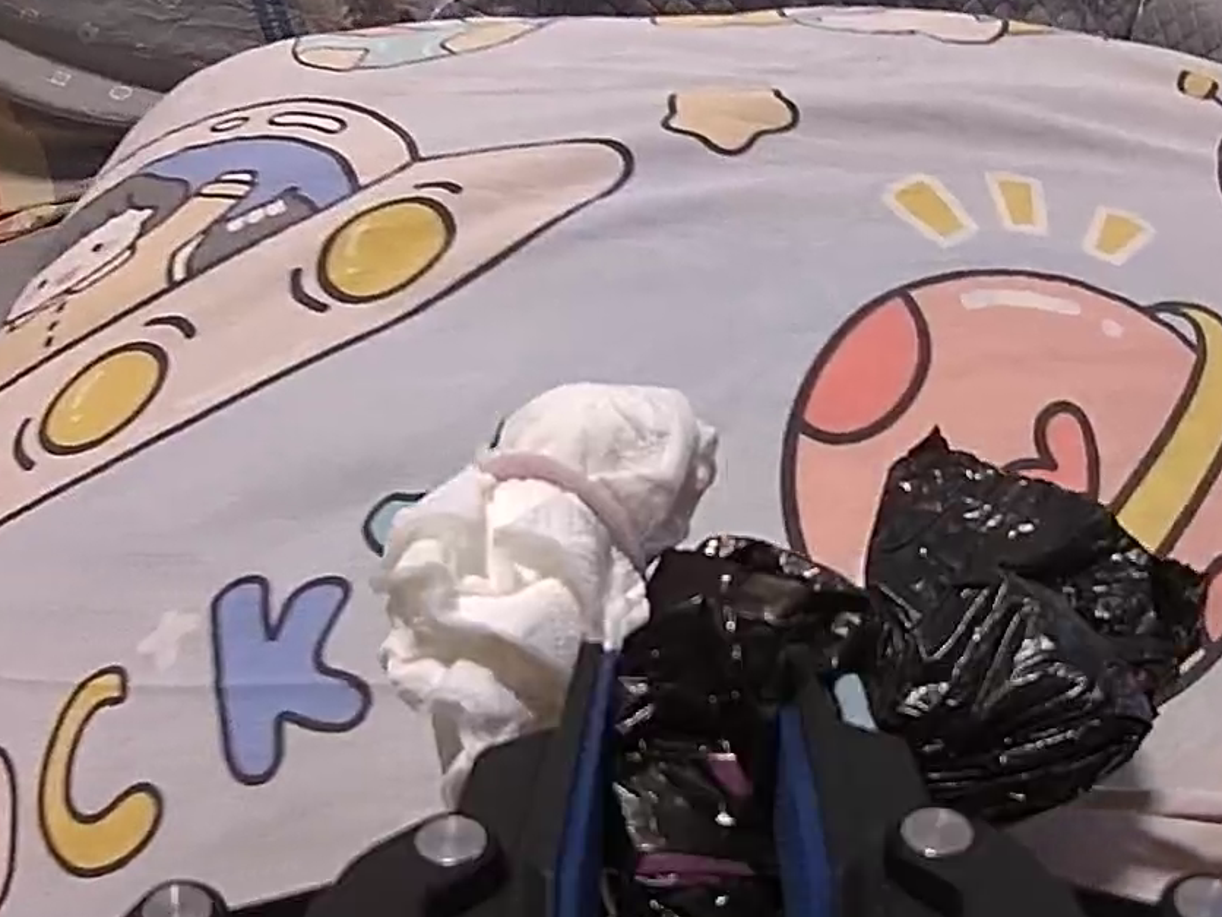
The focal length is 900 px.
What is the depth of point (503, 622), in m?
0.12
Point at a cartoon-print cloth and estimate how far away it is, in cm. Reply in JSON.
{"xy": [1158, 287], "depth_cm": 28.2}
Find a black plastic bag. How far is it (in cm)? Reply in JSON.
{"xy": [702, 669], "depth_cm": 10.7}
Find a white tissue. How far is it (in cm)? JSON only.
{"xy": [507, 571], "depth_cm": 13.1}
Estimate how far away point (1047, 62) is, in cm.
38.6
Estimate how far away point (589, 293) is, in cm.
27.2
